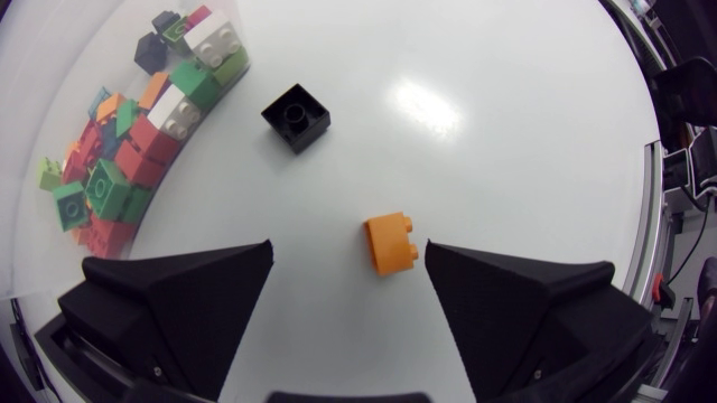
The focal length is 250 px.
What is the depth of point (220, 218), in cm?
16.1
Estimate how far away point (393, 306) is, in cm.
15.1
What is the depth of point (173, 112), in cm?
13.8
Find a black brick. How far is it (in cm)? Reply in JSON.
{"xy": [297, 116], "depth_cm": 16.4}
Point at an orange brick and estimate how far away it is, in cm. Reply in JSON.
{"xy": [392, 243], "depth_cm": 12.8}
